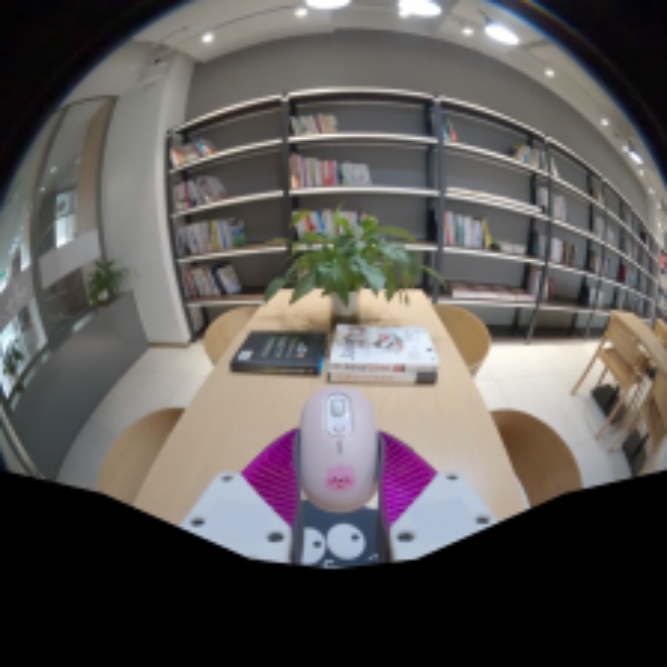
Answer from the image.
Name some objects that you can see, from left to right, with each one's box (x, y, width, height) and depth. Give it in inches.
- wooden table: [134, 292, 390, 232], 20.3 in
- wooden chair: [202, 307, 57, 59], 39.0 in
- white book: [217, 265, 24, 30], 87.5 in
- black book: [229, 331, 99, 44], 27.3 in
- green potted plant: [265, 211, 179, 108], 29.5 in
- white book: [328, 325, 110, 47], 26.2 in
- wooden chair: [435, 304, 56, 71], 37.4 in

